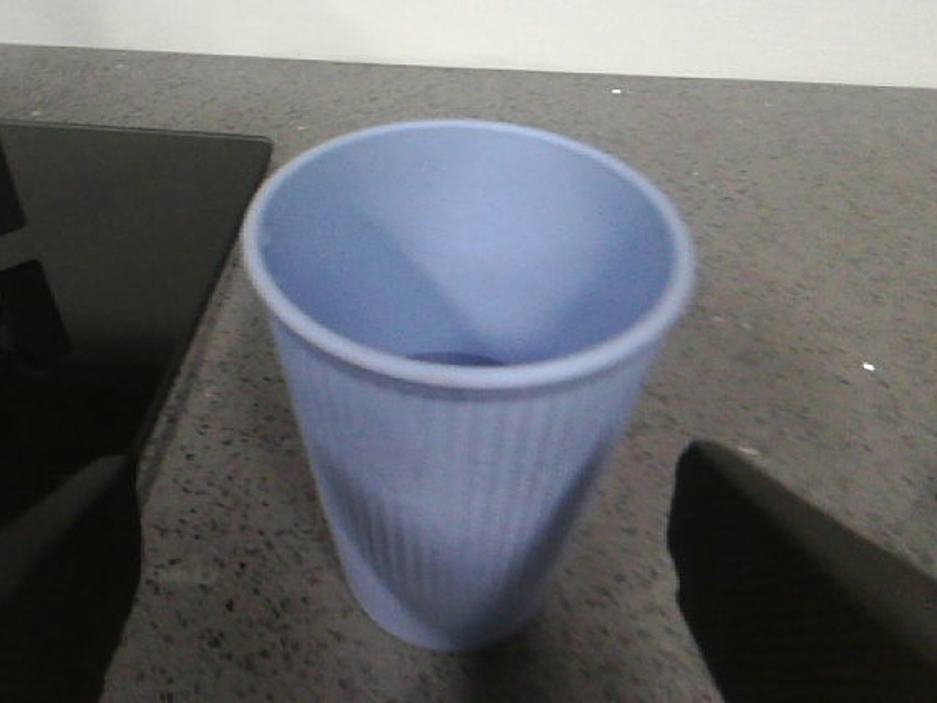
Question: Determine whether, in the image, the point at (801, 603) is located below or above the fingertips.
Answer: below

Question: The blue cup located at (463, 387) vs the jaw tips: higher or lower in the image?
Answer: higher

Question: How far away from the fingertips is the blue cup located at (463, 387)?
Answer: 2.0 cm

